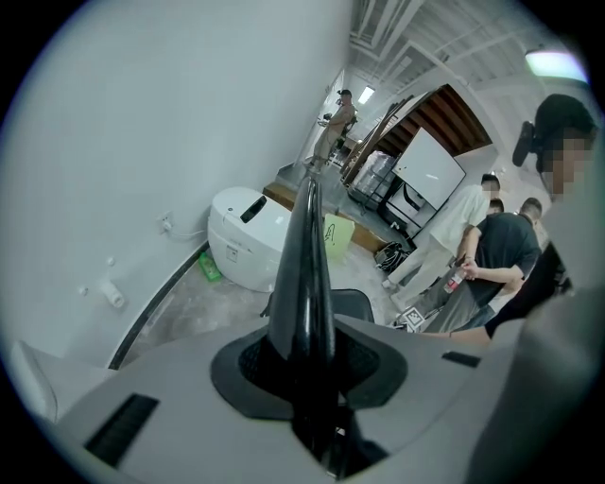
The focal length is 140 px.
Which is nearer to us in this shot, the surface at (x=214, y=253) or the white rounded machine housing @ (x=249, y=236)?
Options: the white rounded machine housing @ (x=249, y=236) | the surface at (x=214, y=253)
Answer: the white rounded machine housing @ (x=249, y=236)
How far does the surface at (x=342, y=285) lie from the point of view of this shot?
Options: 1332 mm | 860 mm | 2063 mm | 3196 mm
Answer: 1332 mm
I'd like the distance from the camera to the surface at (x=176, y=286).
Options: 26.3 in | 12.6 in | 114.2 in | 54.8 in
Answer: 26.3 in
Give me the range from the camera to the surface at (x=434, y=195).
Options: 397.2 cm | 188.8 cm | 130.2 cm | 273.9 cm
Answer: 188.8 cm
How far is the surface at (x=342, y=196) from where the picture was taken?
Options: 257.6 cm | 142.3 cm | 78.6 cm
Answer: 257.6 cm
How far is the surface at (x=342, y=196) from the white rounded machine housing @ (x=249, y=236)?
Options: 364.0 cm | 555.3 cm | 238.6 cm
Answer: 238.6 cm
